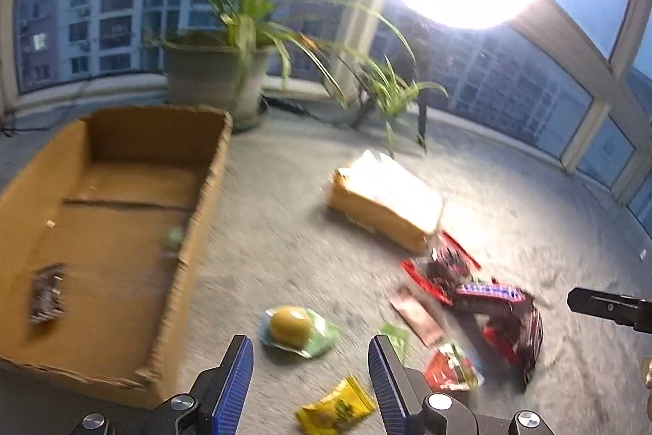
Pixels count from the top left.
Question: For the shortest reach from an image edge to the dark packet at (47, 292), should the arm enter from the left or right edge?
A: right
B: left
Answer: B

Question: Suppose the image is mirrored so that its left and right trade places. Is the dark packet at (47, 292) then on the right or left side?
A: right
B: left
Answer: A

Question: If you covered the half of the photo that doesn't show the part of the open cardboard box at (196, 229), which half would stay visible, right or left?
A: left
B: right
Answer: A

